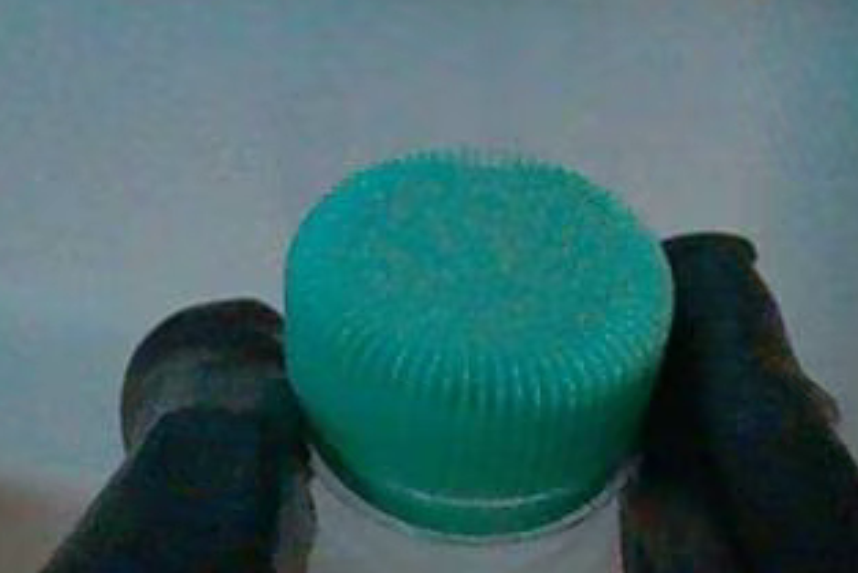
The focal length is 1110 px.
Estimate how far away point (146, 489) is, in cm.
7.3
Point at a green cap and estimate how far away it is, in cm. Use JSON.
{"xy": [481, 300], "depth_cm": 8.2}
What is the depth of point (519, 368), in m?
0.077
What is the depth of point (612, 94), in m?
0.222
